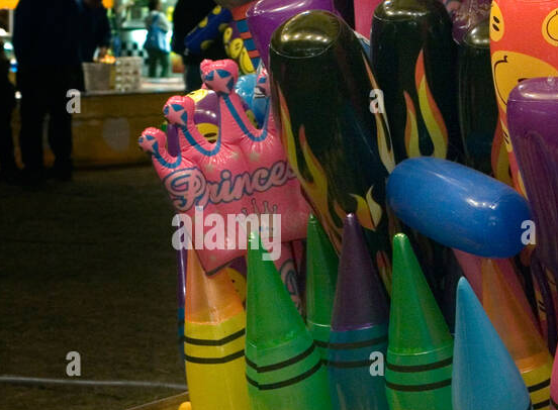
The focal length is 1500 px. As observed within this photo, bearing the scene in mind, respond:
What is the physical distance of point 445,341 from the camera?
2.20 metres

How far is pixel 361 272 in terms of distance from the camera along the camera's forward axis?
7.41 ft

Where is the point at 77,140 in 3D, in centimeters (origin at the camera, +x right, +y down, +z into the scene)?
(-150, -48, 1112)

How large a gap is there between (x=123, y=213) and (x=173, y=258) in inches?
62.7

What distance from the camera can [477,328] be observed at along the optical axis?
6.85ft

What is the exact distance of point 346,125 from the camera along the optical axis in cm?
225

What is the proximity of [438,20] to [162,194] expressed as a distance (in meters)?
7.73

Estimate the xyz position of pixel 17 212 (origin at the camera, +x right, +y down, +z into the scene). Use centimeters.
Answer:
(-155, 4, 887)

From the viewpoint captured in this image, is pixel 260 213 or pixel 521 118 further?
pixel 260 213

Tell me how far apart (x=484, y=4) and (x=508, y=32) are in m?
0.26

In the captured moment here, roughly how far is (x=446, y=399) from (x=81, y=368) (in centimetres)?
313

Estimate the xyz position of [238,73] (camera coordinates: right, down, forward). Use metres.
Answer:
(-0.07, -0.23, 2.65)

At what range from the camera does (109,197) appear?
9.67 meters

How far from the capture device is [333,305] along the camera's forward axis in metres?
2.34

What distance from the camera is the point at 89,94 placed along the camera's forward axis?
10935 millimetres

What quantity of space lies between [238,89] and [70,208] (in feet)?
21.6

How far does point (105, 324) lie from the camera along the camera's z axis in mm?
5897

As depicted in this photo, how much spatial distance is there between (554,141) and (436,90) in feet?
1.06

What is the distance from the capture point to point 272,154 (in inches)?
95.9
